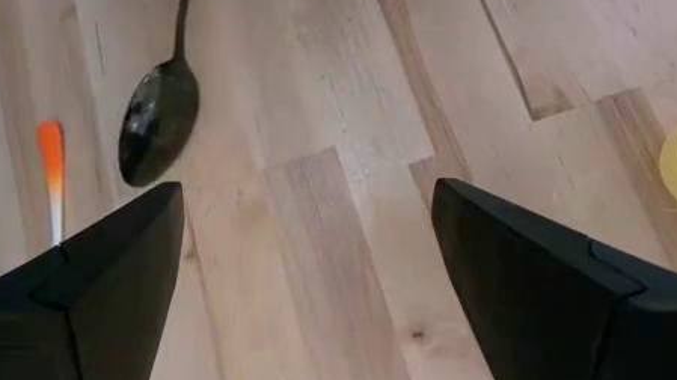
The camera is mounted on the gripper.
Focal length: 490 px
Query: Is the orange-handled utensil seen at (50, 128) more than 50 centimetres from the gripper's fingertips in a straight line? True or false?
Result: false
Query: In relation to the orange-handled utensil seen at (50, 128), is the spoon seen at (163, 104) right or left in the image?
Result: right
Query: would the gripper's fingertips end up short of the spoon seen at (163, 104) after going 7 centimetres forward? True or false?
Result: true
